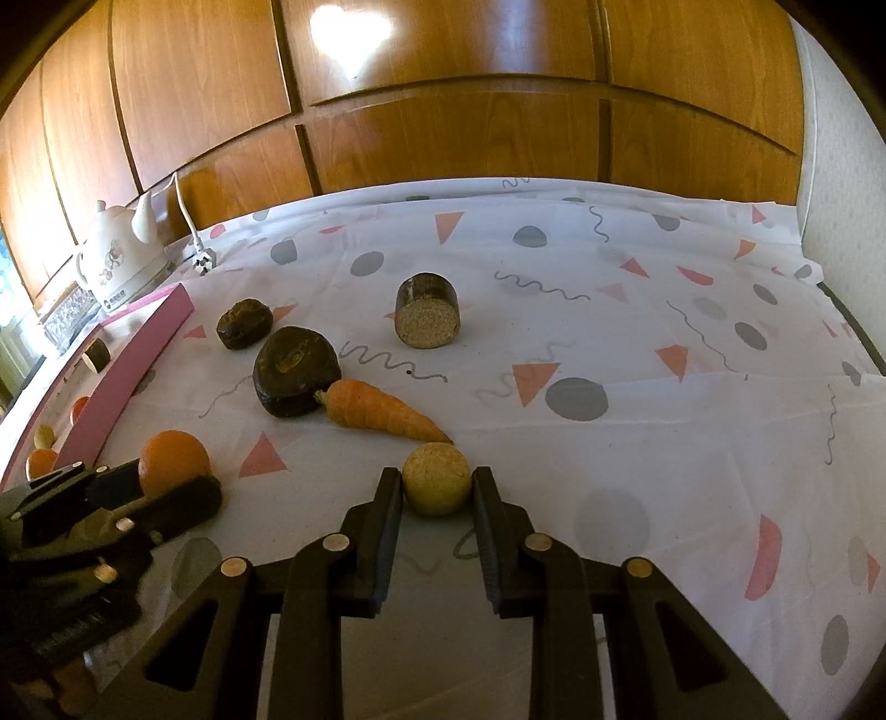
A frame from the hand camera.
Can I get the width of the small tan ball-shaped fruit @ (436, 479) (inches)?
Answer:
0.9 inches
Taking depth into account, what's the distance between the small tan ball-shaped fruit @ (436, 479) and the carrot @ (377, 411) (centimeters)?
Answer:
4.6 centimeters
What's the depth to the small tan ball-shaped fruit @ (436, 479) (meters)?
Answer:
0.108 meters
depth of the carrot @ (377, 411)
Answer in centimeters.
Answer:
14.1 centimeters
